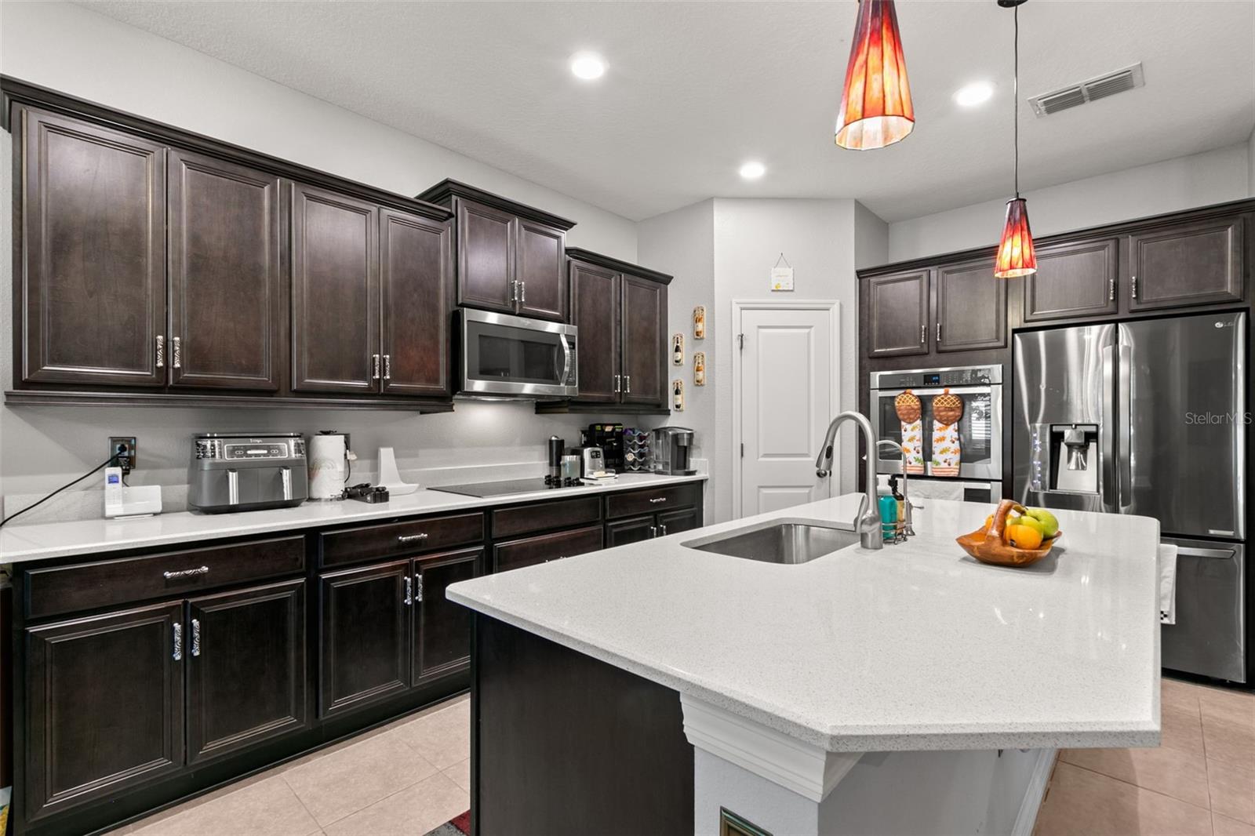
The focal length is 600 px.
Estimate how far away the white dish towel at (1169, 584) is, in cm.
205.9
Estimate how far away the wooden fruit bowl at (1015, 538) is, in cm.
143.7
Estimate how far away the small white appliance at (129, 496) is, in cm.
219.3
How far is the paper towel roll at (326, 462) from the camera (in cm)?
265.2
